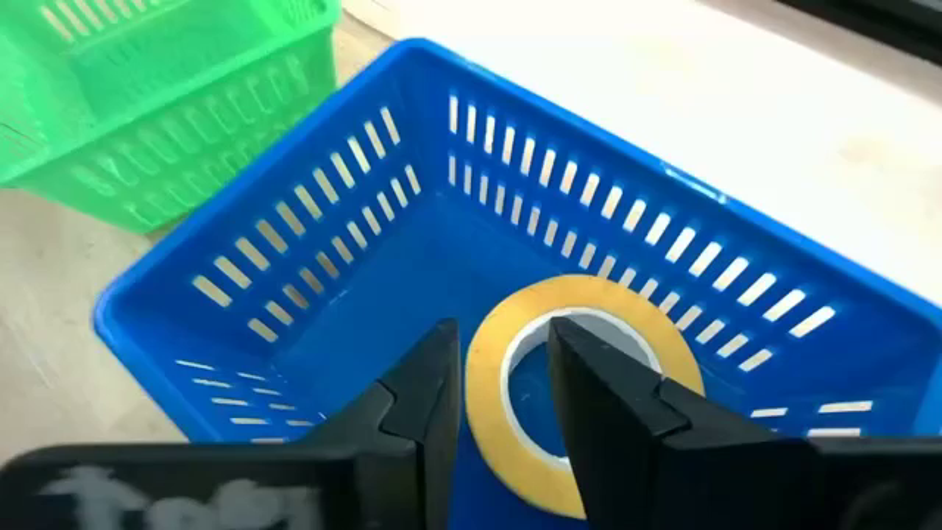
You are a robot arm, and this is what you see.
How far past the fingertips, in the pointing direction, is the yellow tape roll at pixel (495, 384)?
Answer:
About 0.013 m, forward only.
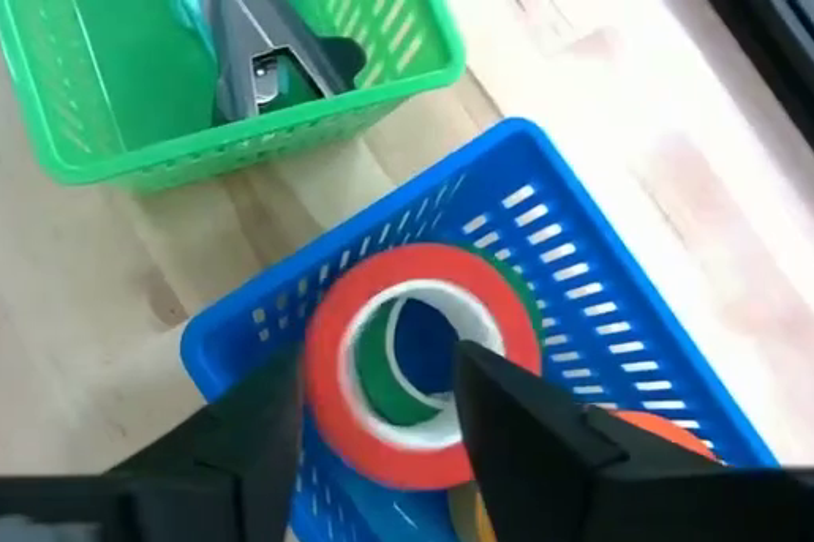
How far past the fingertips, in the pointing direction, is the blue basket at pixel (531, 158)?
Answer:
About 0.034 m, forward only.
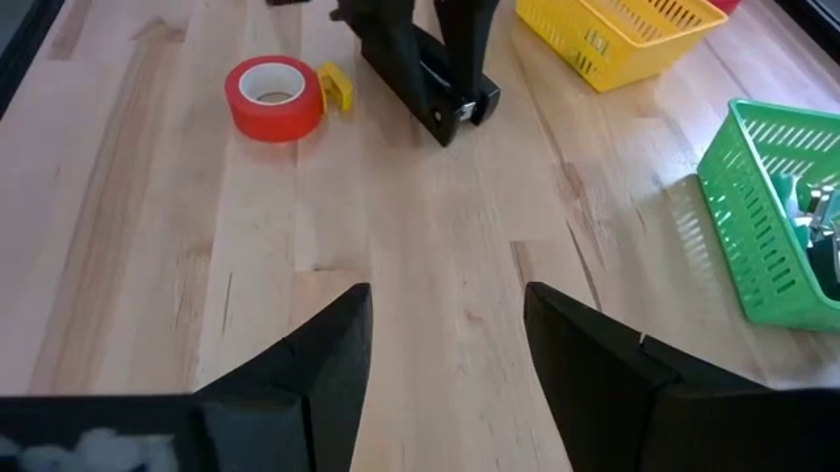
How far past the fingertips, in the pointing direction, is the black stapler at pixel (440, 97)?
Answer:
About 0.216 m, forward only.
